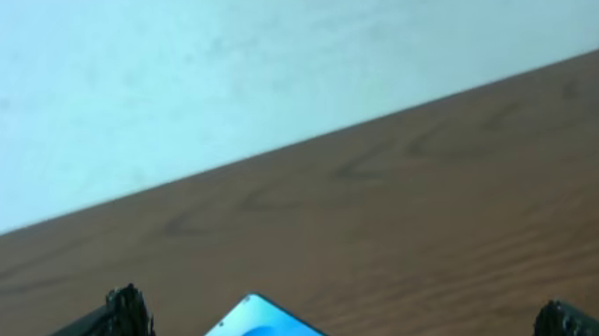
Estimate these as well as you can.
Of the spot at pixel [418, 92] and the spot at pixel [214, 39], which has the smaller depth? spot at pixel [214, 39]
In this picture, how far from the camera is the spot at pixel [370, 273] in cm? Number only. 38.7
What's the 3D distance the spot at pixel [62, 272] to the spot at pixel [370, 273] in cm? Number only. 31.2
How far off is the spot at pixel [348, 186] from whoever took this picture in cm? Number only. 49.9
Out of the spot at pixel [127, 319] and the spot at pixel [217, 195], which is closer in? spot at pixel [127, 319]
